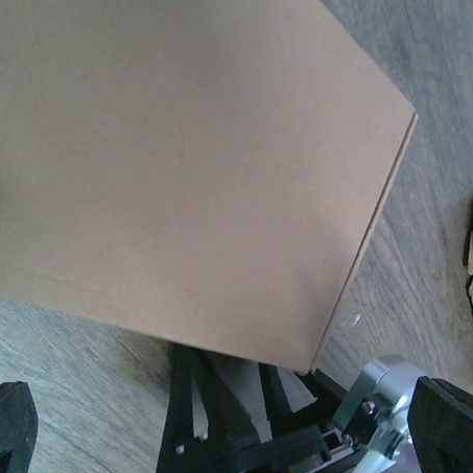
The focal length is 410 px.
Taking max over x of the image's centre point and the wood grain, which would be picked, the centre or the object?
the object
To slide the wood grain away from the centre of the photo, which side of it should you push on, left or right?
left
